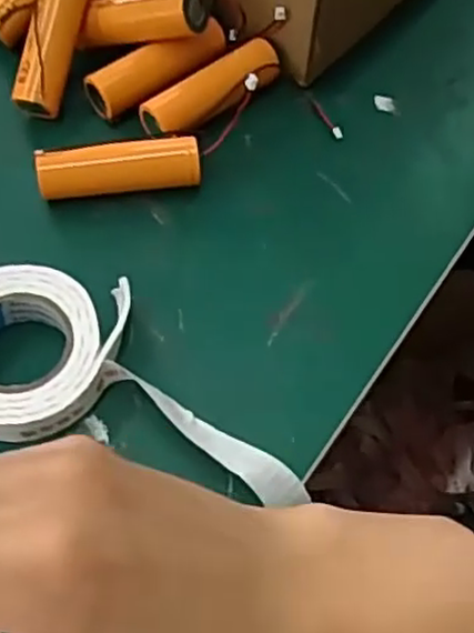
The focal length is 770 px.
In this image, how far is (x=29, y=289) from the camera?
0.311 m

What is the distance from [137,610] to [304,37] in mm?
295

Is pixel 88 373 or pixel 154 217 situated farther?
pixel 154 217

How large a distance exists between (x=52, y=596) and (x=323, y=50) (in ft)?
1.001

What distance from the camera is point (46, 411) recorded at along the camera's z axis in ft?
0.944

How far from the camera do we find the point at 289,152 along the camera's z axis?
1.229 feet

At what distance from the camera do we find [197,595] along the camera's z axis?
0.514ft

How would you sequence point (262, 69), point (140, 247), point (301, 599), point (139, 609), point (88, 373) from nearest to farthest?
point (139, 609) → point (301, 599) → point (88, 373) → point (140, 247) → point (262, 69)

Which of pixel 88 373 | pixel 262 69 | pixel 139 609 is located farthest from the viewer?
pixel 262 69

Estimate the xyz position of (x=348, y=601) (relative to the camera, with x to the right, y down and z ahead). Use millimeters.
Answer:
(27, 70, 184)

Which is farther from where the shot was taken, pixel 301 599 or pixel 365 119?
pixel 365 119

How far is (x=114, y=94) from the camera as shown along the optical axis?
367mm

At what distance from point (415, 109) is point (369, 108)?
0.024 meters

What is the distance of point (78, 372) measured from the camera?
29.5 centimetres

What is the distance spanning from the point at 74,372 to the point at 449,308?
77.6 centimetres

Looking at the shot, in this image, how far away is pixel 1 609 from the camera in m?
0.136

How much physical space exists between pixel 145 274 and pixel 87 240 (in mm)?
33

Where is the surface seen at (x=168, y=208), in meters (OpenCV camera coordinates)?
(-0.032, -0.050, 0.357)

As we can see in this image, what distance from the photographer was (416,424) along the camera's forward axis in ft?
3.028

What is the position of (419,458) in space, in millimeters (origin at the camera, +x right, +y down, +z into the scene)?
(216, 168, 901)

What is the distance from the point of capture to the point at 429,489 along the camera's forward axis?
876mm

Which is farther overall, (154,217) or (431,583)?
(154,217)

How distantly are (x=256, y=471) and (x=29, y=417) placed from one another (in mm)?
87
